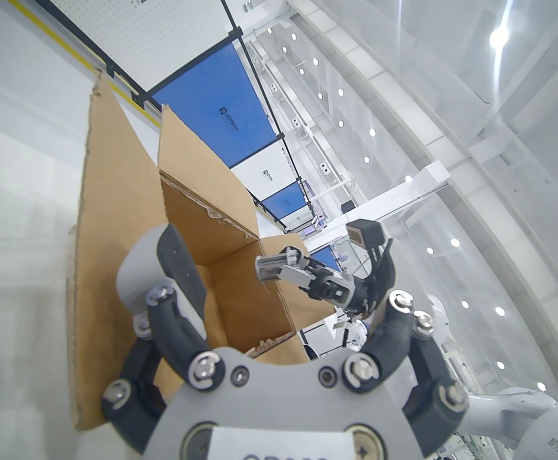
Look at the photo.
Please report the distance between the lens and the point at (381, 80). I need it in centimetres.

It's about 515.1 centimetres away.

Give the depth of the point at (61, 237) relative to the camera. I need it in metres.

Somewhere near 0.256 metres.

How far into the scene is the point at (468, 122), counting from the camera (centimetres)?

I'd estimate 414.5 centimetres.

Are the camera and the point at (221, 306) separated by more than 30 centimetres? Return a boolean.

True

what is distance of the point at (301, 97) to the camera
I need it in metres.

Close to 7.466 metres.

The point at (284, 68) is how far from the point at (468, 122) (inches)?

That's roughly 251.7 inches.

